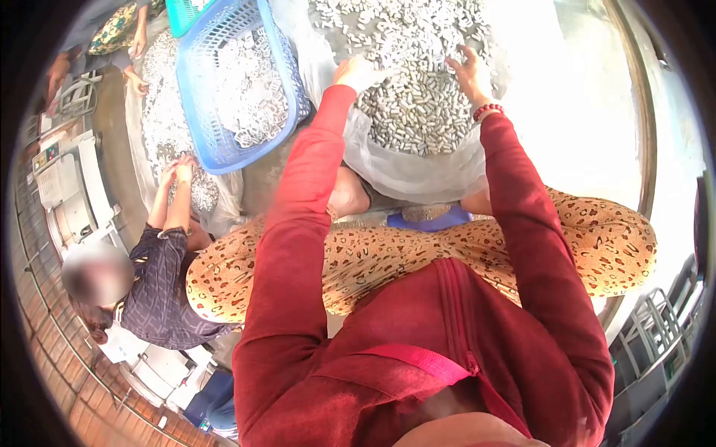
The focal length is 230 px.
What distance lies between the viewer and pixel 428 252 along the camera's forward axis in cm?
37.9

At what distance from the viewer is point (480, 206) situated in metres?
0.423

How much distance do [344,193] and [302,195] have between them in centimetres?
20.5

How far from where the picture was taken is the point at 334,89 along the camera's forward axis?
297 millimetres

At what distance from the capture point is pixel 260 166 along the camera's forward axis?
2.192ft

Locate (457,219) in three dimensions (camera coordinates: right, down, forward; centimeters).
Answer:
(21.5, -1.8, 49.0)

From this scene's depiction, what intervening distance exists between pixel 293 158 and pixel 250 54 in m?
0.450

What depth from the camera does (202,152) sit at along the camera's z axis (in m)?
0.477

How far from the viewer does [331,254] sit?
0.379 metres

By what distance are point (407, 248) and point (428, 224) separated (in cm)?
14.6

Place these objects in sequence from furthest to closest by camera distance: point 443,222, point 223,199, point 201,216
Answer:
point 201,216
point 223,199
point 443,222

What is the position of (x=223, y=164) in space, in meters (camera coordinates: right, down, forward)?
(-0.366, -0.166, 0.504)

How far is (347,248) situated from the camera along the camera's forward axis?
0.395m

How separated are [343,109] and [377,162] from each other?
0.546 feet

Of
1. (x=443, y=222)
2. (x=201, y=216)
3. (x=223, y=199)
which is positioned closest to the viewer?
(x=443, y=222)

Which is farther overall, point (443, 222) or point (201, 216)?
point (201, 216)

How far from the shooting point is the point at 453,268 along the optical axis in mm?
237

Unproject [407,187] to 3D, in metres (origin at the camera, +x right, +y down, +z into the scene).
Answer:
(0.092, -0.084, 0.465)

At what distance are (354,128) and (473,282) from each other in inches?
15.51

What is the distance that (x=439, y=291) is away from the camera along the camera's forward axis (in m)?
0.223

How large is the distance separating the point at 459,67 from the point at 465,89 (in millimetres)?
47
